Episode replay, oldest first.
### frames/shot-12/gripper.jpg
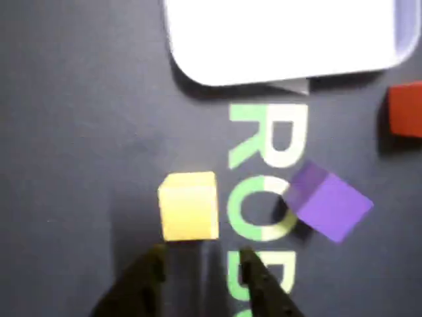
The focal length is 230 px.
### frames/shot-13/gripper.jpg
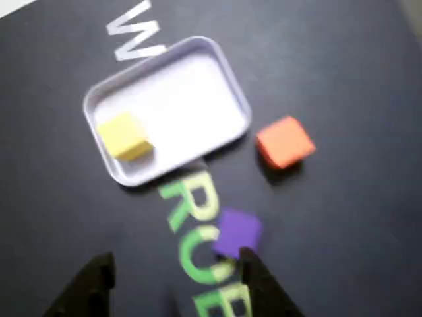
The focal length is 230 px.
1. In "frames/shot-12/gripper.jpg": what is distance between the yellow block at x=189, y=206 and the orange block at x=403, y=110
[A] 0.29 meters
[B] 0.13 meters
B
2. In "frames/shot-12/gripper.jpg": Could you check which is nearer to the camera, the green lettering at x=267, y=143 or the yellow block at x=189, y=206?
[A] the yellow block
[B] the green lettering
A
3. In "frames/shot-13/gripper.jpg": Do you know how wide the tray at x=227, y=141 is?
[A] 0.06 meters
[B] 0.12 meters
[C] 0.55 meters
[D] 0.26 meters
B
